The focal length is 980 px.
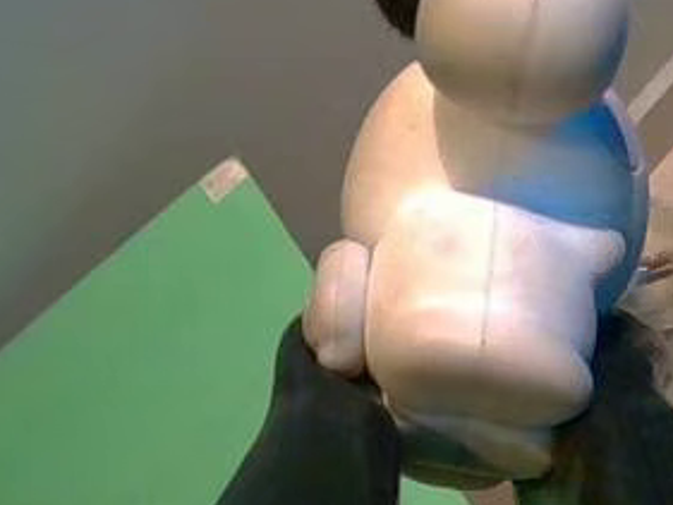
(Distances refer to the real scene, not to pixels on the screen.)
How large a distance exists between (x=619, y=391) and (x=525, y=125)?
2.3cm

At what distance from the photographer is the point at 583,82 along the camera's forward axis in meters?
0.07

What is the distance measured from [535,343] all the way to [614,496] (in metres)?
0.01

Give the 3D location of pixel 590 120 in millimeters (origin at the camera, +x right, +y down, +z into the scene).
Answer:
(20, -10, 78)

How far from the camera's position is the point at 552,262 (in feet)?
0.25

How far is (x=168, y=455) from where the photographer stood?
0.51 m

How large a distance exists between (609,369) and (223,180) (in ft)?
1.66

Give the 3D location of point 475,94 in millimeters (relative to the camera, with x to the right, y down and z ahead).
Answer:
(11, -12, 75)

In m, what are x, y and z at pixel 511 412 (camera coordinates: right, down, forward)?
(0.014, 0.013, 0.077)

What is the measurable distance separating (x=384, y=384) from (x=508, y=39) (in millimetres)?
29

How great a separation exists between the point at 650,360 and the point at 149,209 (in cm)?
58.8

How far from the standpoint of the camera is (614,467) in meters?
0.07

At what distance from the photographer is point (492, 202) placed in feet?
0.26

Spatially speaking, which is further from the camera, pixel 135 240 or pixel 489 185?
pixel 135 240

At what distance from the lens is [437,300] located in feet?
0.24

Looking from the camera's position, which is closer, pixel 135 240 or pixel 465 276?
pixel 465 276

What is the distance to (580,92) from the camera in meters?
0.07

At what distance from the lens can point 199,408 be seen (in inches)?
20.25

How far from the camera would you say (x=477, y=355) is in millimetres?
73
